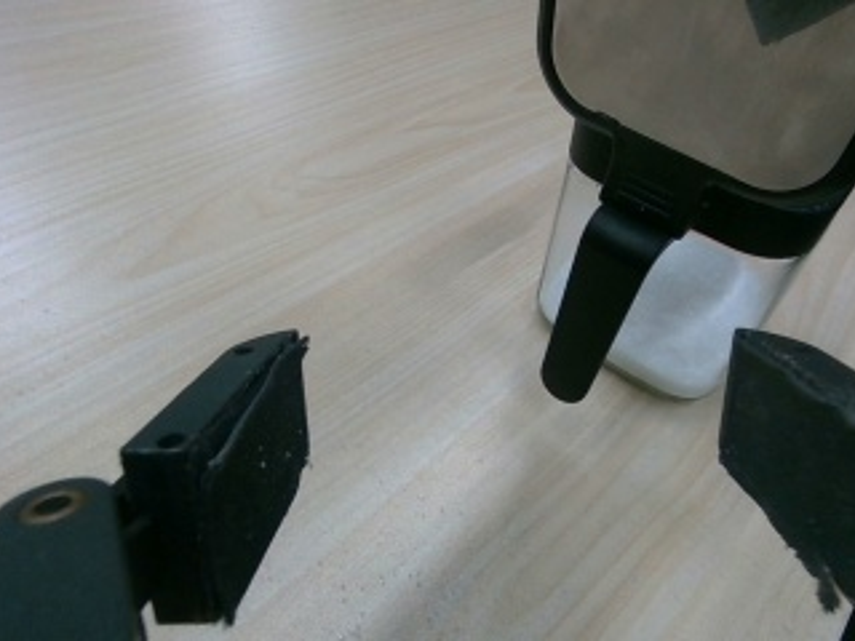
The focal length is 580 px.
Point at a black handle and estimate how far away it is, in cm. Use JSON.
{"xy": [626, 239], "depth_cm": 13.7}
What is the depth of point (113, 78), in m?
0.311
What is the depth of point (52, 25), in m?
0.348
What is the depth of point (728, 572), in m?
0.157
